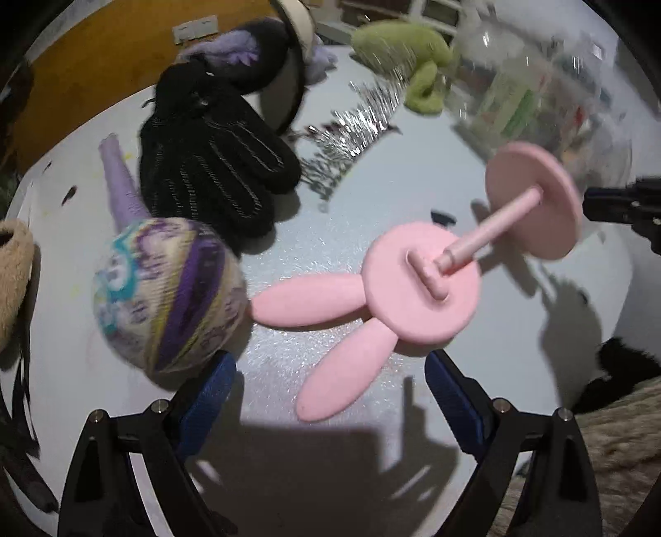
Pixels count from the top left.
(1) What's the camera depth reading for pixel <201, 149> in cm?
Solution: Approximately 16 cm.
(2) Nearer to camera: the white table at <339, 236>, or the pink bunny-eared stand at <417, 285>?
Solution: The pink bunny-eared stand.
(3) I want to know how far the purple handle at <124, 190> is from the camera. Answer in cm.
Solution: Approximately 14 cm.
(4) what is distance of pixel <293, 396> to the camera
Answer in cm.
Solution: Approximately 13 cm.
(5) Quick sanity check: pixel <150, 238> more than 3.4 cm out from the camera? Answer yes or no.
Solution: Yes.
